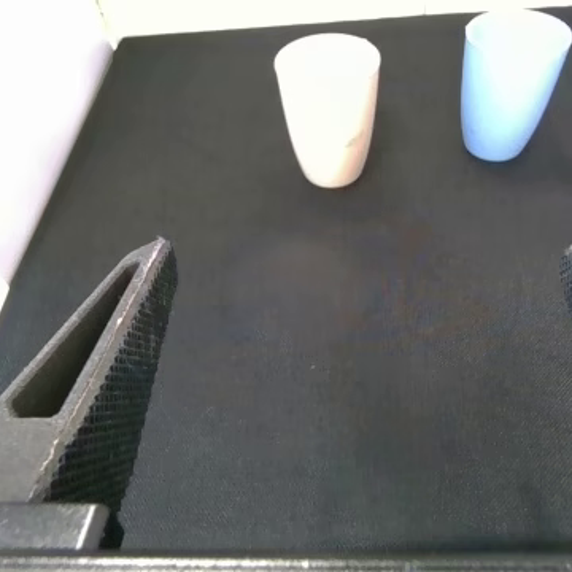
Q: Held up as a printed transparency and seen from its reverse side, which side of the light blue cup at [518, 40] would the beige cup at [328, 62] be on, right or left?
A: right B: left
A: A
Q: Counting the light blue cup at [518, 40] and the beige cup at [328, 62], how many lie further left in the image than the beige cup at [328, 62]: one or none?
A: one B: none
A: B
